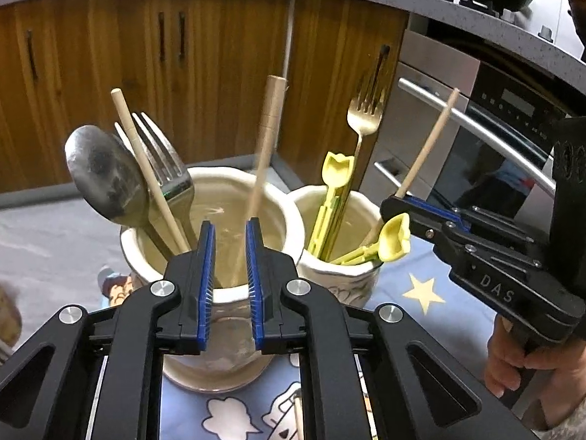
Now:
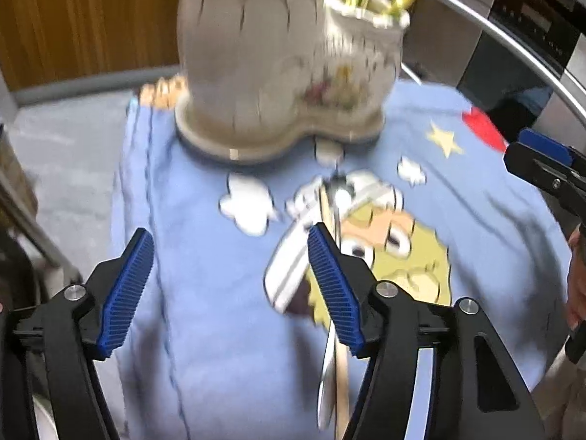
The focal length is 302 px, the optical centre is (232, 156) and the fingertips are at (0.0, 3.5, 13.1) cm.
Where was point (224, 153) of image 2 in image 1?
[203, 389]
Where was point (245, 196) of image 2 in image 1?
[225, 415]
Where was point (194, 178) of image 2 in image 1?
[179, 402]
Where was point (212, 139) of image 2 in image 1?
[191, 380]
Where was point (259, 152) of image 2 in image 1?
[235, 383]
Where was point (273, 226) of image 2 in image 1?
[253, 437]
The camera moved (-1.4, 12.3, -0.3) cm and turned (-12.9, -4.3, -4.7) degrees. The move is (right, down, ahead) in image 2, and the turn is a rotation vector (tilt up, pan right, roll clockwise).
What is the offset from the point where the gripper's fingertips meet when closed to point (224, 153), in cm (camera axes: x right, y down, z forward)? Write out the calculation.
Same point in image 1: (203, 389)
Lens distortion: too large to triangulate
Estimated depth ≈ 20.3 cm
Right of the camera = (x - centre x) × depth / focal length = (224 - 232) × 20.3 / 302 = -0.5 cm
Down from the camera = (y - centre y) × depth / focal length = (153 - 156) × 20.3 / 302 = -0.2 cm
From the fingertips = (right, down, depth) - fingertips = (-0.5, -0.2, 20.3) - (0.0, 3.5, 13.1) = (-0.5, -3.7, 7.2) cm
Would the fingertips close on that exact spot? no
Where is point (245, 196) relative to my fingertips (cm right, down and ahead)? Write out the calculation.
Same point in image 1: (225, 415)
Lens distortion: too large to triangulate
Estimated depth ≈ 20.5 cm
Right of the camera = (x - centre x) × depth / focal length = (245 - 232) × 20.5 / 302 = 0.9 cm
Down from the camera = (y - centre y) × depth / focal length = (196 - 156) × 20.5 / 302 = 2.7 cm
From the fingertips = (right, down, depth) - fingertips = (0.9, 2.7, 20.5) - (0.0, 3.5, 13.1) = (0.9, -0.8, 7.4) cm
Would the fingertips close on that exact spot? no
